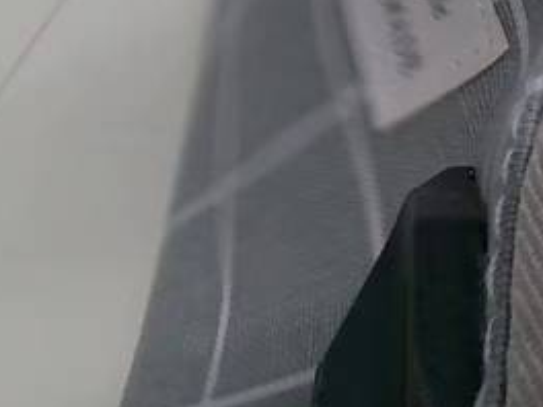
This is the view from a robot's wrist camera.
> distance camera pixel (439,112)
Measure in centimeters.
The depth is 11.2 cm.
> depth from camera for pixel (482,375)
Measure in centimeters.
About 6.2 cm.
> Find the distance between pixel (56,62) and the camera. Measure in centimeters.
The camera is 27.3 cm from pixel (56,62).
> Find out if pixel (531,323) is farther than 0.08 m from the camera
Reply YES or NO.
NO
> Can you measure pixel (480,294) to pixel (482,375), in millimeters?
About 8 mm, straight-line.
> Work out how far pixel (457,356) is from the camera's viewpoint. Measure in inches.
Maybe 2.5 in.
